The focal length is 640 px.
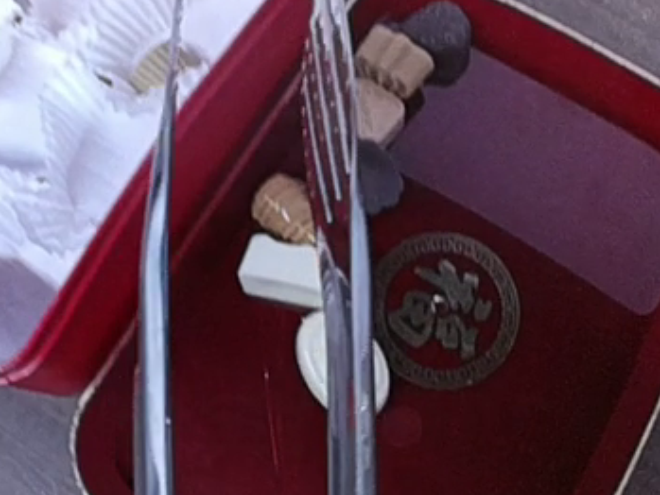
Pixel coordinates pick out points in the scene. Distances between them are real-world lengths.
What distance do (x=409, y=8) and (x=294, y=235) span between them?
110 millimetres

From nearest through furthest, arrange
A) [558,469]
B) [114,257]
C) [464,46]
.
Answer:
1. [114,257]
2. [558,469]
3. [464,46]

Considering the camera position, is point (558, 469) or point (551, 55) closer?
point (558, 469)

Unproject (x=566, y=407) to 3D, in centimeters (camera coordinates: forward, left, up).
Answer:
(21.2, -8.4, -5.5)

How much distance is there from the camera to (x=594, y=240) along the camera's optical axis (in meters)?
0.230

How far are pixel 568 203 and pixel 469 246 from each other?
0.044m

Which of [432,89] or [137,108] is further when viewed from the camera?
[432,89]

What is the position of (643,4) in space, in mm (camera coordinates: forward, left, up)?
(266, -151, 113)

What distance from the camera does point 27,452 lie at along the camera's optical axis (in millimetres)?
206

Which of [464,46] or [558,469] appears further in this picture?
[464,46]

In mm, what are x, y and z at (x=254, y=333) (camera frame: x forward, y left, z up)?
(218, 26, -30)

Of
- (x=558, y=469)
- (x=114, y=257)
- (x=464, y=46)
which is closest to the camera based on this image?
(x=114, y=257)

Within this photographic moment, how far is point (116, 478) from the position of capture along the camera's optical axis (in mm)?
199

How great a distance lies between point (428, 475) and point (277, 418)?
0.180ft

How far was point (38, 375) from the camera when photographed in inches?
6.60

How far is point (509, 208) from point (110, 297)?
144mm

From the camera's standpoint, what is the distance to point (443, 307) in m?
0.222

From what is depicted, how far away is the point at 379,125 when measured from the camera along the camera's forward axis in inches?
9.06

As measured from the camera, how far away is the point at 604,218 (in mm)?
232

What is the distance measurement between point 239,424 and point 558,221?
0.137 metres

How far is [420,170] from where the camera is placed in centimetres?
23.7

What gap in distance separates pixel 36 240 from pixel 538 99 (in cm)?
19.9

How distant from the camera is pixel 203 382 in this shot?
213 millimetres
